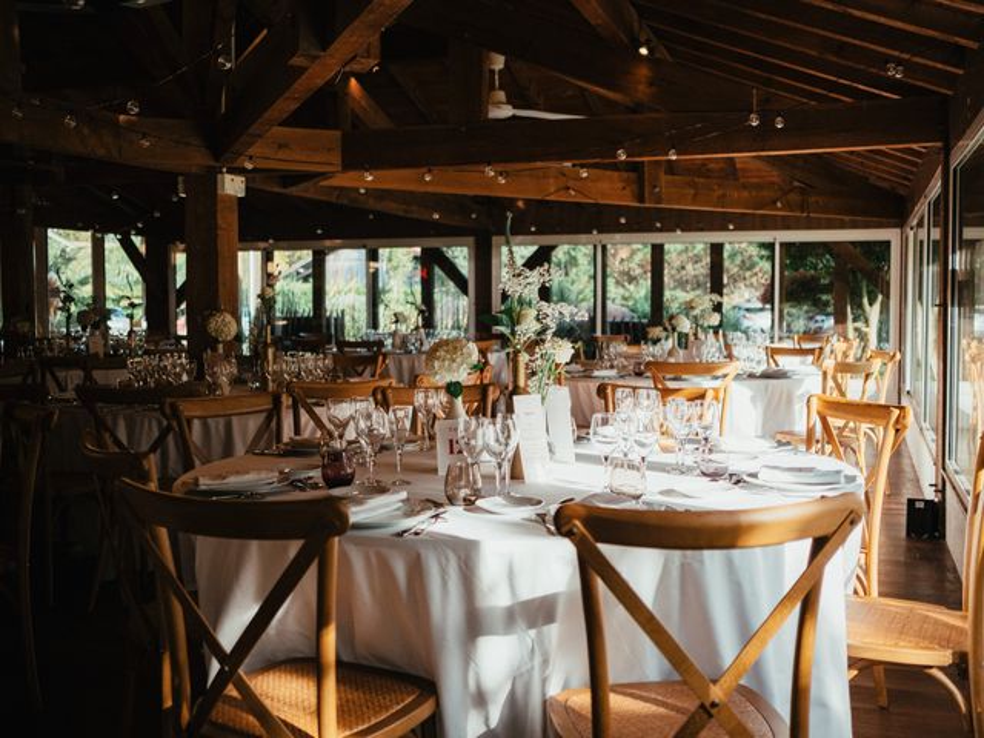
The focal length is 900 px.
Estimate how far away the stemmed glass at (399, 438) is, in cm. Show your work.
Edge pixels: (400, 405), (400, 486)
Actual size ≈ 27.0 cm
Apparent size = 486 - 405 = 81 px
Distance from the camera = focal length × actual size / apparent size = 900 × 27.0 / 81 = 300.0 cm
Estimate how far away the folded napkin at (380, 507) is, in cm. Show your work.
Edge pixels: (347, 510), (406, 497)
Actual size ≈ 15.9 cm
Apparent size = √((406 - 347)² + (510 - 497)²) = 60 px
Distance from the camera = focal length × actual size / apparent size = 900 × 15.9 / 60 = 238.5 cm
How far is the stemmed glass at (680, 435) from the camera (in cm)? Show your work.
Edge pixels: (677, 398), (682, 472)
Actual size ≈ 24.4 cm
Apparent size = √((682 - 677)² + (472 - 398)²) = 74 px
Distance from the camera = focal length × actual size / apparent size = 900 × 24.4 / 74 = 296.8 cm
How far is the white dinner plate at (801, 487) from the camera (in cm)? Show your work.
Edge pixels: (742, 485), (862, 485)
Actual size ≈ 35.5 cm
Apparent size = 862 - 742 = 120 px
Distance from the camera = focal length × actual size / apparent size = 900 × 35.5 / 120 = 266.2 cm
